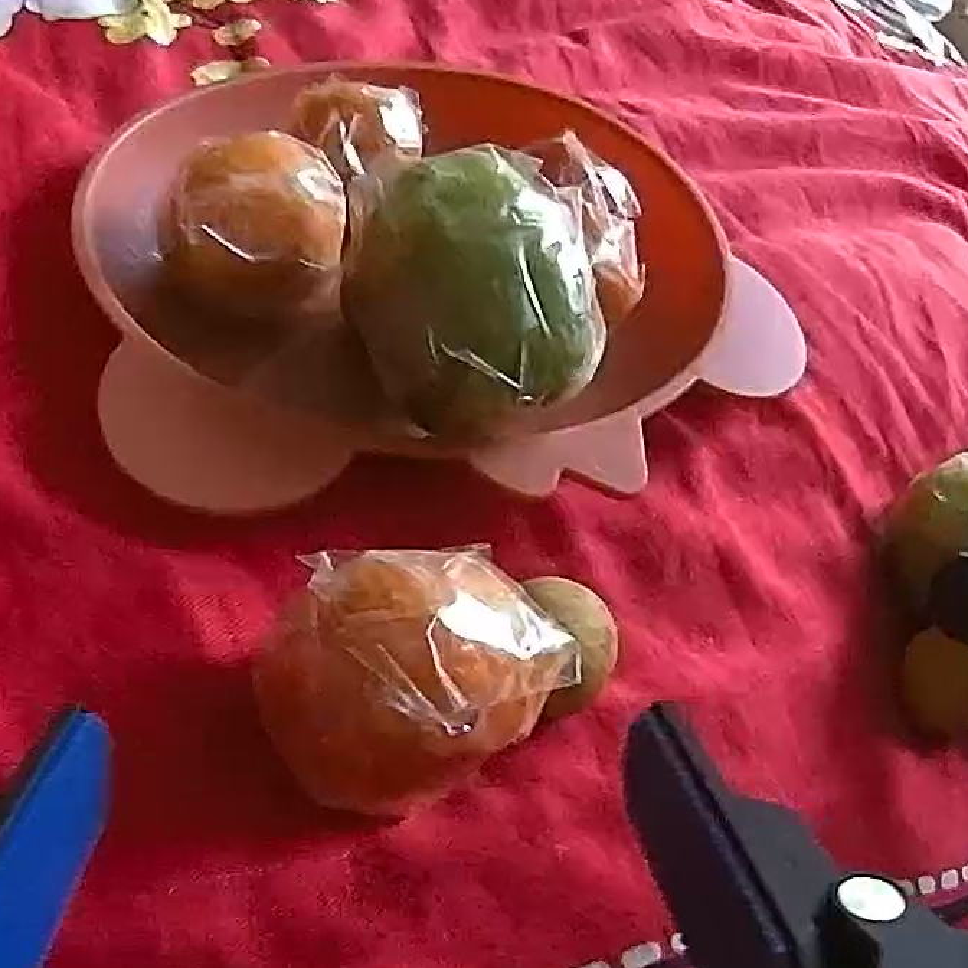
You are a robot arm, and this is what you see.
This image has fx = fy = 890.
> Tell me how wide the green fruit at (471, 280) is. Use a full sentence.
The breadth of the green fruit at (471, 280) is about 4.4cm.
> The small brown fruit at (942, 676) from the pink-orange bowl at (215, 409), distance? Use a full sentence.
The 3D distance between the small brown fruit at (942, 676) and the pink-orange bowl at (215, 409) comes to 16.0cm.
> What depth does the camera see the pink-orange bowl at (215, 409) at? Use a full sentence.
Along the camera's viewing axis, the pink-orange bowl at (215, 409) is 15.4cm out.
